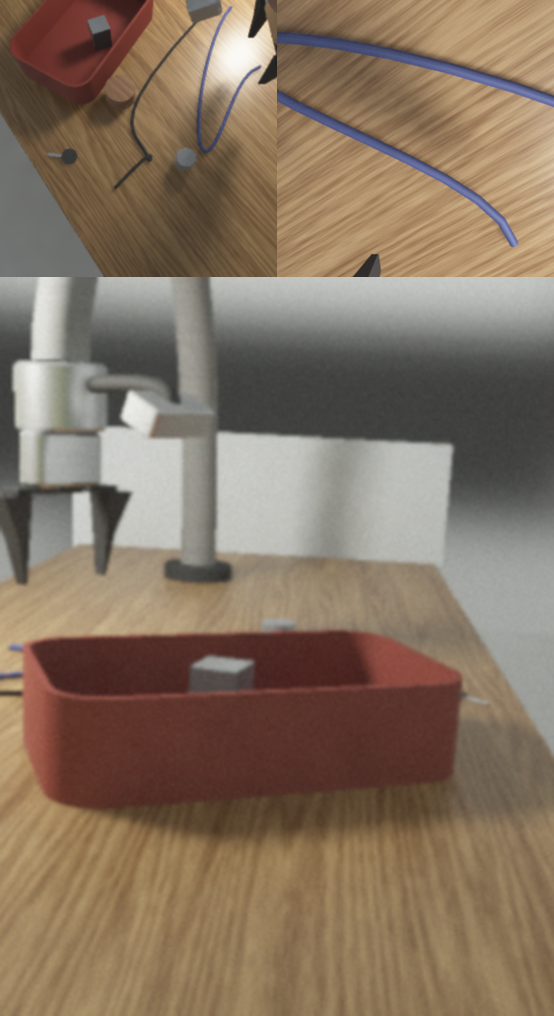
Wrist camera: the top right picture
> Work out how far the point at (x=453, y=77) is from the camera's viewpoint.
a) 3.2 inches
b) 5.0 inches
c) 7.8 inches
c
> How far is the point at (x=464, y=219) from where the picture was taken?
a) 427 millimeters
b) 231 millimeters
b
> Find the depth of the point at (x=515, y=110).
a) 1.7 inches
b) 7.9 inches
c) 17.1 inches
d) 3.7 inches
b
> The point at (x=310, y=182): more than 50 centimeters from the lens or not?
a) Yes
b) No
b
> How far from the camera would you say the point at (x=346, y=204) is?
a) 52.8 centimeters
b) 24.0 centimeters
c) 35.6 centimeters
b
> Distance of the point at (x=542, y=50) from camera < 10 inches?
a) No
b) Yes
b
